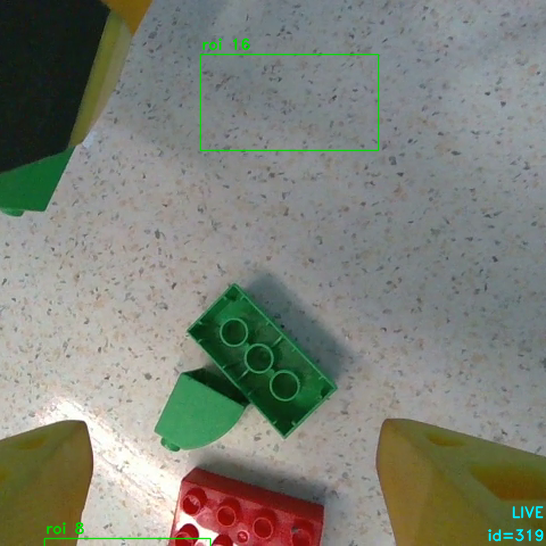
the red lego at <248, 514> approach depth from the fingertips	2.3 in
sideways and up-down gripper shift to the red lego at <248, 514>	Right: 0.3 in, then down: 4.1 in
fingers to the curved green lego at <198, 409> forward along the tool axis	3.0 in
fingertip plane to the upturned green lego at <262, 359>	3.8 in
